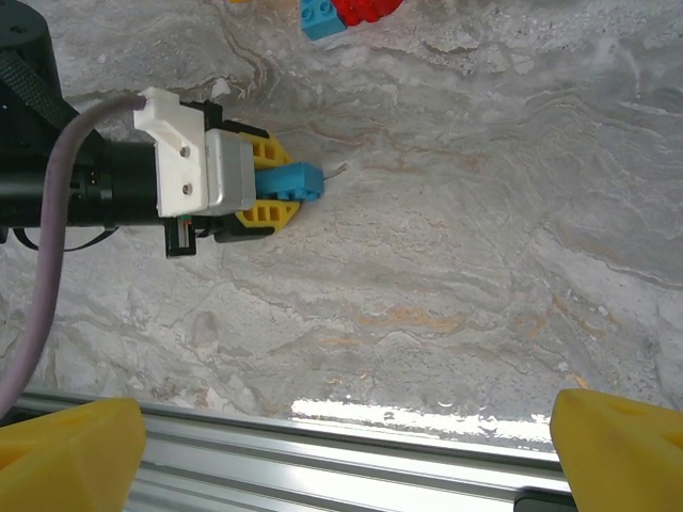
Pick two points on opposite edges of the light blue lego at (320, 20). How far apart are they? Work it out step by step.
Physical size ≈ 3.2 cm
Opposite edges: (300, 20), (340, 20)
Apparent size = 340 − 300 = 40 px
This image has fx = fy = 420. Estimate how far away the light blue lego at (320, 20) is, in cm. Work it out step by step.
Distance from the camera = focal length × physical size / apparent size = 420 × 3.2 / 40 = 33.6 cm
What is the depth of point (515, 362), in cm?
26.7
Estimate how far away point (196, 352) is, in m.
0.376
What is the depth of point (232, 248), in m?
0.365
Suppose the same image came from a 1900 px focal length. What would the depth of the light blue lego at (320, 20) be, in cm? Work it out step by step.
Distance from the camera = focal length × physical size / apparent size = 1900 × 3.2 / 40 = 152.0 cm
